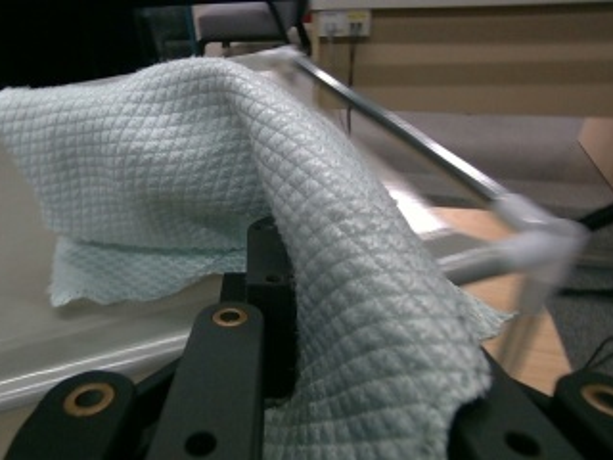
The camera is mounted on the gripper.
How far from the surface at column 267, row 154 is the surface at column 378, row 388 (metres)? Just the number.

0.054

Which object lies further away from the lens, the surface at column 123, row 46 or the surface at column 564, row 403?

surface at column 123, row 46

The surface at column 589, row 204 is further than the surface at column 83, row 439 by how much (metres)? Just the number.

1.568

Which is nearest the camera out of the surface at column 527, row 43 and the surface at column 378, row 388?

surface at column 378, row 388

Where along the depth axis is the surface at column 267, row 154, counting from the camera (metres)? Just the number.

0.093

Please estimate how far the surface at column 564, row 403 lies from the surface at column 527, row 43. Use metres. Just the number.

1.581

